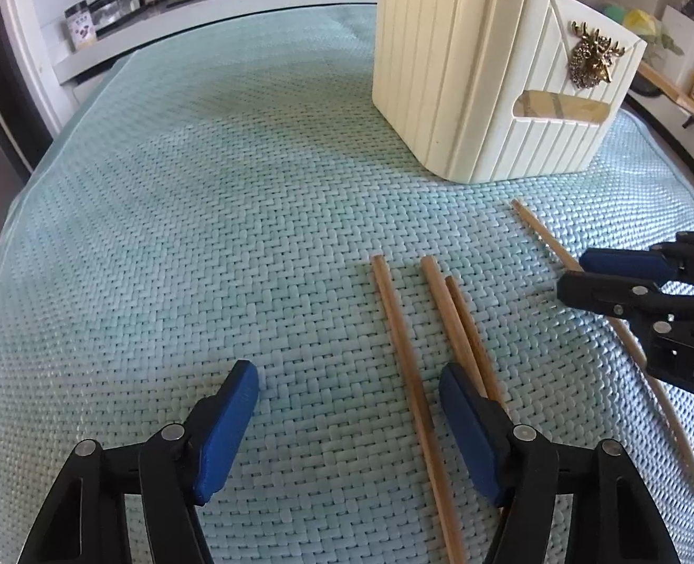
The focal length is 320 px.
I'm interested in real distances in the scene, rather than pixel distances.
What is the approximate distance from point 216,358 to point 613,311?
17.1cm

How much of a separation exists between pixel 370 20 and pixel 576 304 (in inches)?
20.01

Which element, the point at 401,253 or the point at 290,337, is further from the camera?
the point at 401,253

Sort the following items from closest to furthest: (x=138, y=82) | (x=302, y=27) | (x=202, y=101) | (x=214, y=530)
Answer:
1. (x=214, y=530)
2. (x=202, y=101)
3. (x=138, y=82)
4. (x=302, y=27)

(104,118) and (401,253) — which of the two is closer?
(401,253)

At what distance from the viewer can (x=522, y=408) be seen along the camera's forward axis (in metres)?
0.112

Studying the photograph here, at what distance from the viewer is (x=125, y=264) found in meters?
0.149

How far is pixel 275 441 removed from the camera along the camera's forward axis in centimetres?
10.8

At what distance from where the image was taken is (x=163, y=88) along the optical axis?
26.8 cm

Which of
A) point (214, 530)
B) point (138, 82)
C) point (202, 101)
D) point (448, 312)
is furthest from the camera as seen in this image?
point (138, 82)

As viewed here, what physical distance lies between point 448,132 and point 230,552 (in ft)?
0.705

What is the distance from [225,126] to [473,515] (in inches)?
10.79

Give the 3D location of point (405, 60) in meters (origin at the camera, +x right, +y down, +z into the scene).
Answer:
(0.034, -0.130, 0.156)

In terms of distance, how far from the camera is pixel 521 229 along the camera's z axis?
16.0 cm

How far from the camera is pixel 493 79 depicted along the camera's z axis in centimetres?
11.7

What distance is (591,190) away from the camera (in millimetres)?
184

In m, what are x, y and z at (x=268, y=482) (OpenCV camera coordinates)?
(-0.028, 0.072, 0.099)

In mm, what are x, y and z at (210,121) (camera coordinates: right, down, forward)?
(-107, -127, 218)

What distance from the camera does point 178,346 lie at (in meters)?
0.126

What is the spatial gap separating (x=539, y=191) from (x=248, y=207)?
0.585ft

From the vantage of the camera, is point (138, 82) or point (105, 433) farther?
point (138, 82)

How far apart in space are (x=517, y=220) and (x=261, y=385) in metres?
0.156

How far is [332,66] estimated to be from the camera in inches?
10.89
